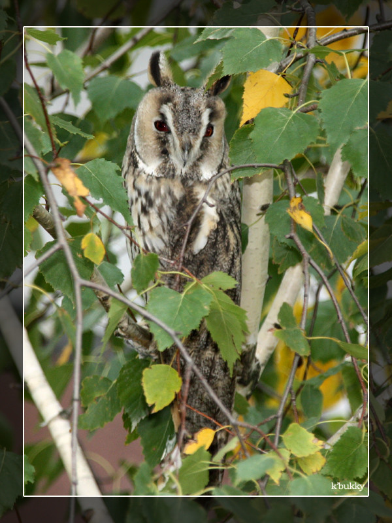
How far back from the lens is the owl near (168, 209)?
70.1 cm.
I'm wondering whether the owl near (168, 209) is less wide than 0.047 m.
No.
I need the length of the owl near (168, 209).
38.0 cm.
